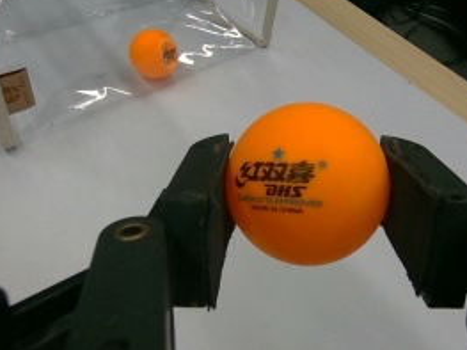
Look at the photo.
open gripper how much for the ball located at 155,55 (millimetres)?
38
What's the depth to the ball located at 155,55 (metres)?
0.313
